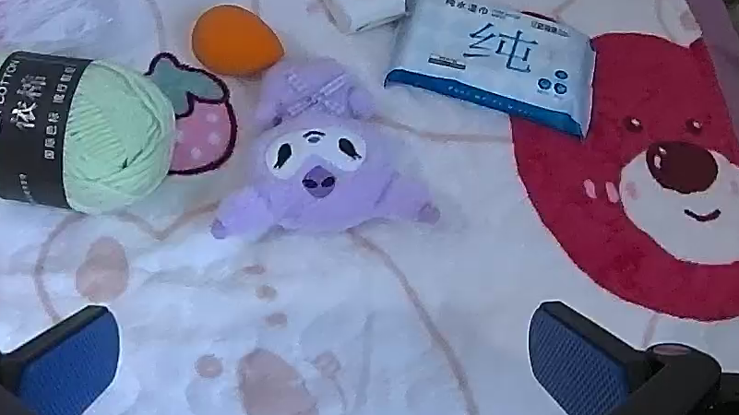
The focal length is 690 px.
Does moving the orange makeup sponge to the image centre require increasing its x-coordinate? Yes.
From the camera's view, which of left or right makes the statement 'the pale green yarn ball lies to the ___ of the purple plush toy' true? Left.
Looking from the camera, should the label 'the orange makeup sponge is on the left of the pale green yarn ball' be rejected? Yes.
